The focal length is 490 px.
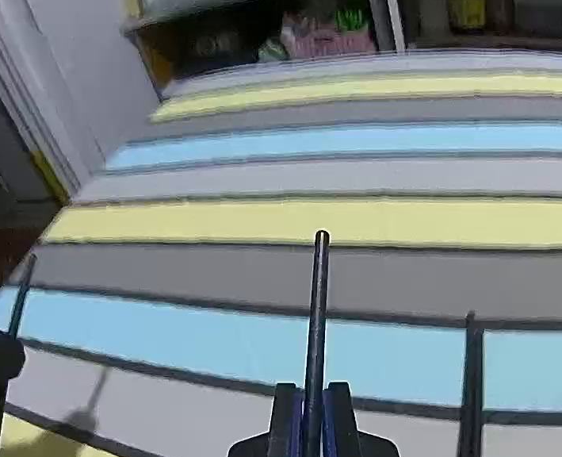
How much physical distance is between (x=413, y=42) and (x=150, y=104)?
812mm

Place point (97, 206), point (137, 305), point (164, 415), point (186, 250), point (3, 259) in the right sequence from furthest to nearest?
point (3, 259)
point (97, 206)
point (186, 250)
point (137, 305)
point (164, 415)

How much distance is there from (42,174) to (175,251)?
50.59 inches

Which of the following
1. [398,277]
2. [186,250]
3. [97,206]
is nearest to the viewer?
[398,277]

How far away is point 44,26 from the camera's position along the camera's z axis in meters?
1.067

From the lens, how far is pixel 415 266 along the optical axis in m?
0.268

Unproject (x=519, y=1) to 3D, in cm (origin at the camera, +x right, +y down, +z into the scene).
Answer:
(67.8, -68.2, 119.1)

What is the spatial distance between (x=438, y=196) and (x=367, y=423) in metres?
0.165

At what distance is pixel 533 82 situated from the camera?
401 millimetres

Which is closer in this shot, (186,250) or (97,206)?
(186,250)

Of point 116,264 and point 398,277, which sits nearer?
point 398,277

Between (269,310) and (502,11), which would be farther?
(502,11)

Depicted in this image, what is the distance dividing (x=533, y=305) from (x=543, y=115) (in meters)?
0.207

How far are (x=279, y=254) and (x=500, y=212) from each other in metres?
0.142

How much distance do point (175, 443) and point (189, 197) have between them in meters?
0.216

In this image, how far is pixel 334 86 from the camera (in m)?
0.486

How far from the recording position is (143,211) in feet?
1.308

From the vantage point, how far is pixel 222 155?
432 mm

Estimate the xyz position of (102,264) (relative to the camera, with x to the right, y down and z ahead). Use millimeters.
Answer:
(-137, 26, 357)

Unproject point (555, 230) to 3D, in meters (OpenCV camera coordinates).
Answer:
(0.162, -0.002, 0.257)

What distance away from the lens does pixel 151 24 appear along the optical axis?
1.271 meters

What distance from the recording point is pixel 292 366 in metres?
0.241

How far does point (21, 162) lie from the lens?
1.774 metres
